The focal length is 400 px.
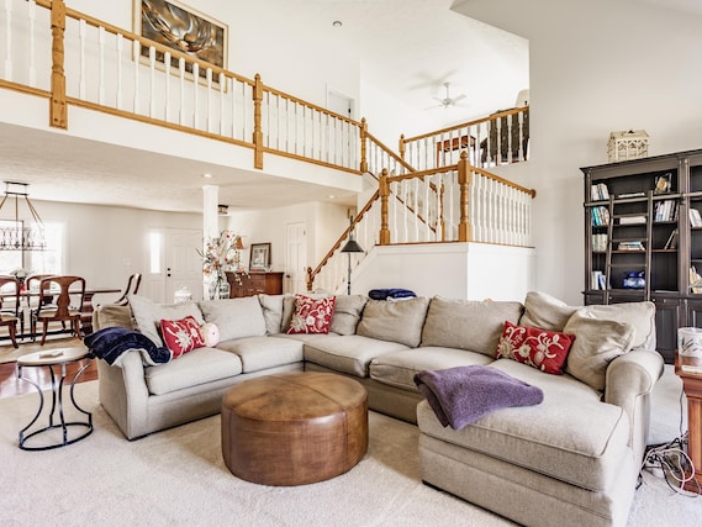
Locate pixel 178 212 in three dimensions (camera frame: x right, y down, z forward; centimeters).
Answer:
(-410, -120, 941)

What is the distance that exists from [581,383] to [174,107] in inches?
242

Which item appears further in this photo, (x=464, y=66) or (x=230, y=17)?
(x=464, y=66)

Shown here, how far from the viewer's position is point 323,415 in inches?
83.0

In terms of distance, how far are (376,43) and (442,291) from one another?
5.24 m

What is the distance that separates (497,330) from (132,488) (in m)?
2.55

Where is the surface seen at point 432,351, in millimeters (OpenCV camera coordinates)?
(631, 679, 3073)

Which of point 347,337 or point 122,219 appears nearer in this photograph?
point 347,337

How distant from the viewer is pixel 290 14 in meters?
6.72

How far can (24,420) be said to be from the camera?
3000 mm

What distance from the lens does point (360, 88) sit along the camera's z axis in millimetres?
8618

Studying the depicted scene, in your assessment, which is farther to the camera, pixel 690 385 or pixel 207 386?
pixel 207 386

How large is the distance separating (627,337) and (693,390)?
412 millimetres

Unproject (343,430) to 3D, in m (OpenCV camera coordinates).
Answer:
(-0.04, 0.91, 2.16)

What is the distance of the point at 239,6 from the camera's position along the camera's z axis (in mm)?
6482

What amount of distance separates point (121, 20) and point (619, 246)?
23.1 ft

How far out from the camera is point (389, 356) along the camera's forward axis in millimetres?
2989

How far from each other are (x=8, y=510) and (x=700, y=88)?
688 cm

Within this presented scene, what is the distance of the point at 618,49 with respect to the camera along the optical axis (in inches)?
197

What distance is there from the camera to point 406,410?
113 inches

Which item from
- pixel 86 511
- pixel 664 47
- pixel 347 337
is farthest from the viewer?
pixel 664 47

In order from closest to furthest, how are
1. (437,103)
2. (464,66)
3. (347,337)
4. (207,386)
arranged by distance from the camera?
(207,386)
(347,337)
(464,66)
(437,103)

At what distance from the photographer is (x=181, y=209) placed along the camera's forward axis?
8705mm
